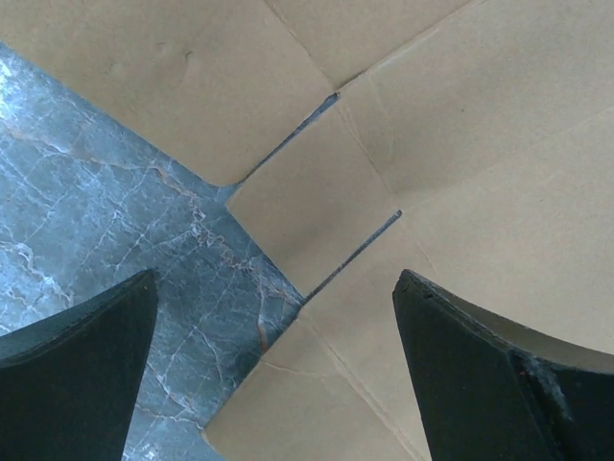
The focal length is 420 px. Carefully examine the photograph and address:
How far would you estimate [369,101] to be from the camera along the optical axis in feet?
0.560

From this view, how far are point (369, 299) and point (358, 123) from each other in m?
0.076

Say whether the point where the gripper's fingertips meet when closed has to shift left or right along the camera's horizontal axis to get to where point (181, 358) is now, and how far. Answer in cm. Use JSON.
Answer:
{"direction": "left", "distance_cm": 3.7}

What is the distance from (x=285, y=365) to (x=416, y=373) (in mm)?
66

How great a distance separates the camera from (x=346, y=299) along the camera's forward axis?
183 millimetres

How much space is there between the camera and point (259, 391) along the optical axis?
0.572 ft

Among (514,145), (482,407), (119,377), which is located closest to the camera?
(482,407)

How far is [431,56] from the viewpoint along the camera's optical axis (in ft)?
0.585

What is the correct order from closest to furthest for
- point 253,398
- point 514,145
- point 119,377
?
point 119,377
point 253,398
point 514,145

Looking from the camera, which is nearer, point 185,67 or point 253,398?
point 185,67

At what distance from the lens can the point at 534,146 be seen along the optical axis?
20.9cm

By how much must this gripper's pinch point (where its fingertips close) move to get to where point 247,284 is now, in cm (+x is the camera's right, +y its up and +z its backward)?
(-1.2, -0.4, -1.5)

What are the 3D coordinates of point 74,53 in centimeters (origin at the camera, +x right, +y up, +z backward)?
(-7.5, 5.7, -12.8)

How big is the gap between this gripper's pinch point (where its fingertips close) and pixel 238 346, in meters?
0.039

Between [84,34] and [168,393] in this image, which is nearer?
[84,34]

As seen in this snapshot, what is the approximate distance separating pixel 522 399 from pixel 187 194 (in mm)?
119

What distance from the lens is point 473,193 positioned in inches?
7.87

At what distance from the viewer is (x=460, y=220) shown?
200mm

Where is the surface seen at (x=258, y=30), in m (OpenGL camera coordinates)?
(-0.018, 0.073, -0.150)

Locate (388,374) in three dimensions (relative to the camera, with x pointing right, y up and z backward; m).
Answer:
(0.038, -0.068, -0.199)

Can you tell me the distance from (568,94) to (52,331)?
0.237 meters

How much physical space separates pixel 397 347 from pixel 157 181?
0.132 metres

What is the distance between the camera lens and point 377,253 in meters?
0.185

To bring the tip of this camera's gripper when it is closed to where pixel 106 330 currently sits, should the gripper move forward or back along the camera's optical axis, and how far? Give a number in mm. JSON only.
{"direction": "back", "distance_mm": 48}

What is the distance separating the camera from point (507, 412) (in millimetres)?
79

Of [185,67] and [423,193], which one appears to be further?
[423,193]

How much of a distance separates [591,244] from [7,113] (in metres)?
0.278
